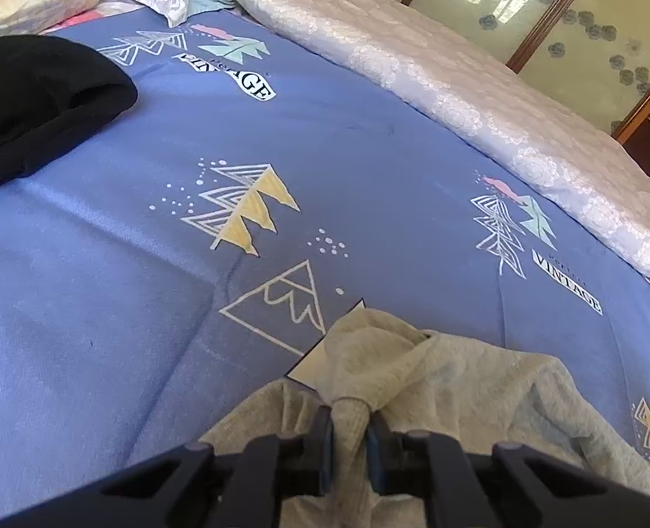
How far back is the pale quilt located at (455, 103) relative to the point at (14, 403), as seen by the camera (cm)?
57.0
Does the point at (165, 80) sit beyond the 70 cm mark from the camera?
no
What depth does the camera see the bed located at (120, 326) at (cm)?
22.8
